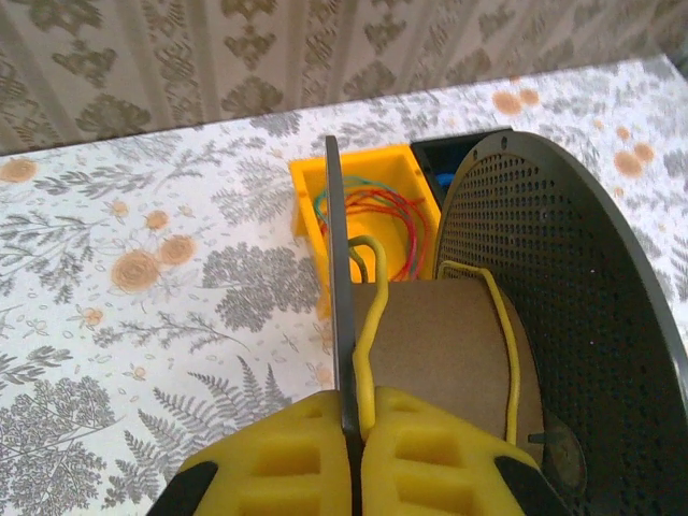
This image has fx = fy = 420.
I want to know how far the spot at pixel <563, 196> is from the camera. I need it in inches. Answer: 4.3
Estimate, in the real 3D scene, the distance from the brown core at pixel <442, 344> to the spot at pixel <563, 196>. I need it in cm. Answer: 5.5
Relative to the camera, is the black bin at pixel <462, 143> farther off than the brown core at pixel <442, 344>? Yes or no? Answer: Yes
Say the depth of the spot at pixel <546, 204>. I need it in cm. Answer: 11.9
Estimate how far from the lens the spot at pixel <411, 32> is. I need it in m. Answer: 0.451
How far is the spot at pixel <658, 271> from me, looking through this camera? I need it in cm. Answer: 49.6
